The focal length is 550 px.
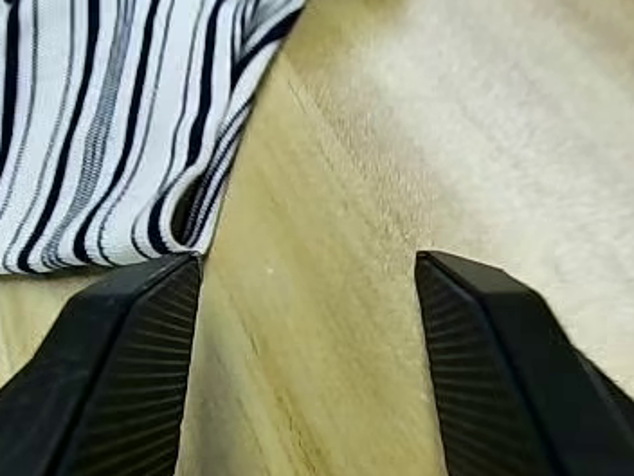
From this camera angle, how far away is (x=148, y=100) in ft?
0.387

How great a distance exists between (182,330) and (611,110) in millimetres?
85

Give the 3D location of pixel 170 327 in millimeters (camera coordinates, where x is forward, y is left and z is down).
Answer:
(88, 23, 14)

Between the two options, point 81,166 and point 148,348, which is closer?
point 148,348

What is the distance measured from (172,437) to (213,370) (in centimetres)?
1.9

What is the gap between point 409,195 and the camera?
10.4cm

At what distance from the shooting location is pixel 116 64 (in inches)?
4.87

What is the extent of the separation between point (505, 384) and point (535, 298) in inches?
0.69

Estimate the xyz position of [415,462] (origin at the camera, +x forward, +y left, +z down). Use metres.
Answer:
(0.088, -0.016, 0.036)

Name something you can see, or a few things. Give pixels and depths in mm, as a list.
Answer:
- unfolded sleeve (13, 74): 129 mm

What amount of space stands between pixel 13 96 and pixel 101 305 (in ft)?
0.275

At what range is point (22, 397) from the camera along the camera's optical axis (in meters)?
0.059

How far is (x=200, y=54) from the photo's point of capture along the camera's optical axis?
0.118m

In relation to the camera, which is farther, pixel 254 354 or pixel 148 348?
pixel 254 354

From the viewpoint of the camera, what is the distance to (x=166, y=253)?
10.8cm

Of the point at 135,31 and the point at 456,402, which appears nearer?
the point at 456,402

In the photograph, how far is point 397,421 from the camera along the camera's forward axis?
9.1 centimetres

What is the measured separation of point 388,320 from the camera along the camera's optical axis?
9.8cm
